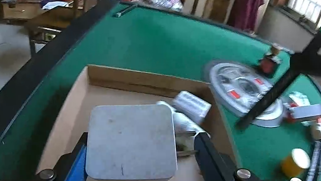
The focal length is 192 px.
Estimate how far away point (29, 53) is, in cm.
157.7
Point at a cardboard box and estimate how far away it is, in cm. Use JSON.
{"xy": [146, 81], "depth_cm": 29.6}
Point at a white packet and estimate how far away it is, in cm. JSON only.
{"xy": [191, 104], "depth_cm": 25.4}
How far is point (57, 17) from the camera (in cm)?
116.6
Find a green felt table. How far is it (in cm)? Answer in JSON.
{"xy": [161, 41], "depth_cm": 48.4}
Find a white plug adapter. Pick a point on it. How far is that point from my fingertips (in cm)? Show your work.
Where the fingertips would meet: pixel (144, 135), depth ≈ 13.1 cm
White plug adapter: pixel (130, 143), depth ≈ 10.1 cm
Ahead = object depth - fingertip depth = 10.1 - 13.1 = -3.0 cm
Right of the fingertips ≈ -0.7 cm
Down from the fingertips ≈ -0.3 cm
Total distance = √(ahead² + right² + down²) = √((-3.0)² + (-0.7)² + (-0.3)²) = 3.1 cm
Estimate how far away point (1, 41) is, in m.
1.678
